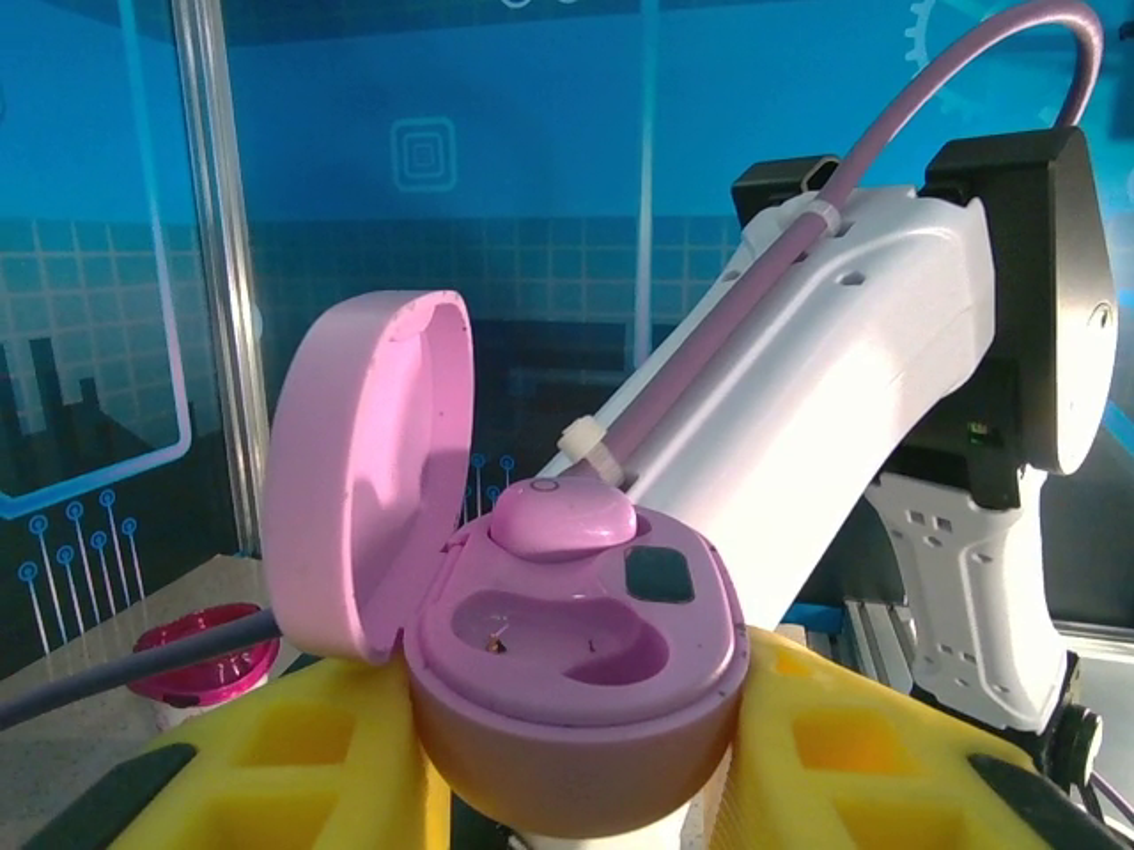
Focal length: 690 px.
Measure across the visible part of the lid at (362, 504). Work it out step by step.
True size ≈ 3.8 cm
Opposite edges: (346, 655), (386, 292)
Size in pixels = √((386 - 346)² + (655 - 292)²) = 365 px
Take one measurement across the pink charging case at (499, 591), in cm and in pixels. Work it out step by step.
True size ≈ 5.9 cm
Opposite edges: (287, 379), (698, 790)
Size in pixels = √((698 - 287)² + (790 - 379)²) = 581 px
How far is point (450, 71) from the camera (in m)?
0.725
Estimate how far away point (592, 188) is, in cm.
71.8
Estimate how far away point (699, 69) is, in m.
0.665
